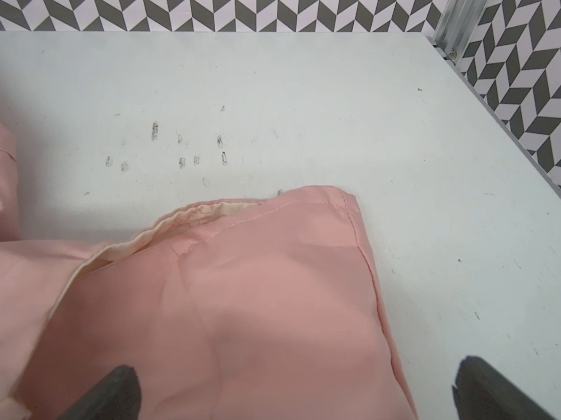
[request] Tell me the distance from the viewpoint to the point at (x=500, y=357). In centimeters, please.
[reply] It's roughly 18.5 cm from the lens.
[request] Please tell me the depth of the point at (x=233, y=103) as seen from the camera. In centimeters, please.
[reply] Looks like 31.3 cm.
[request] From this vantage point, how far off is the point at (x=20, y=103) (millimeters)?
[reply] I'd say 305 mm.
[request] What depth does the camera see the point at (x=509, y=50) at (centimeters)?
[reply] Looks like 39.0 cm.
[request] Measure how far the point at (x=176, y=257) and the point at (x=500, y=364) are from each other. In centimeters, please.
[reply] roughly 19.2 cm
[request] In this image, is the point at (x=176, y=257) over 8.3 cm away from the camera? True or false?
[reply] true
